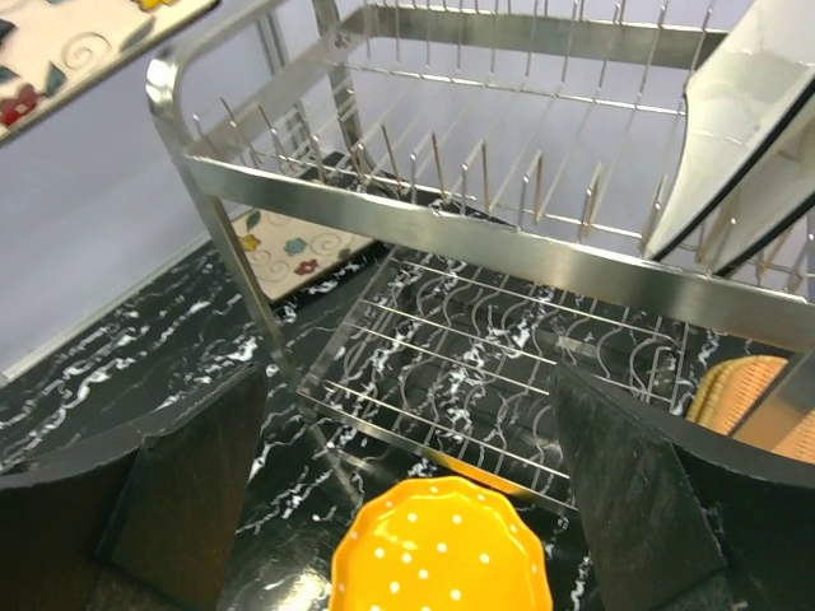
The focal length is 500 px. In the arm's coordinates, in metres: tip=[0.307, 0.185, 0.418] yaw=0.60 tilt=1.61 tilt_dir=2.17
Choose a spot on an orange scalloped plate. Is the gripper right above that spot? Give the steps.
Orange scalloped plate: pixel (437, 544)
Where the gripper would land: below the picture
Gap right in the picture: about -0.010 m
Gap up in the picture: about 0.067 m
Picture right, in the arm's axes = (cos(yaw), sin(yaw)) = (cos(0.60), sin(0.60)) = (0.825, 0.565)
Picture up, in the arm's axes = (-sin(yaw), cos(yaw)) = (-0.565, 0.825)
Move = gap right * picture right + gap up * picture up = -0.010 * (0.825, 0.565) + 0.067 * (-0.565, 0.825) = (-0.046, 0.050) m
Goal = tip + move = (0.307, 0.185) + (-0.046, 0.050) = (0.261, 0.235) m
Length of the move = sqrt((-0.046)^2 + 0.050^2) = 0.068 m
Lined up (within 0.02 m)? 0.068 >= 0.02, so no
